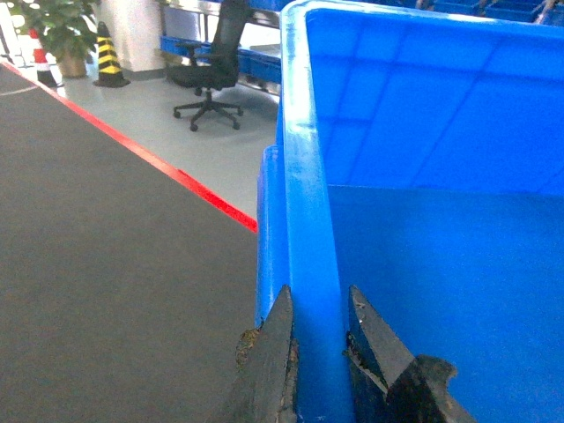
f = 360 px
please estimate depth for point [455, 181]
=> approximately 339 mm
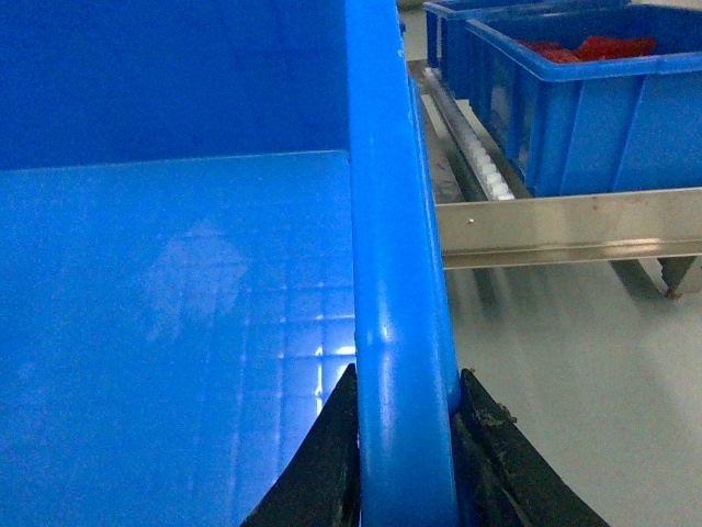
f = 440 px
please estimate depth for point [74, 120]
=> approximately 280 mm
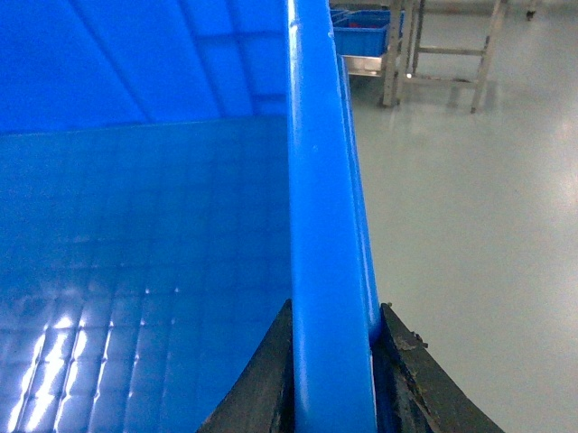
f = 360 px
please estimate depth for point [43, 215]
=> approximately 281 mm
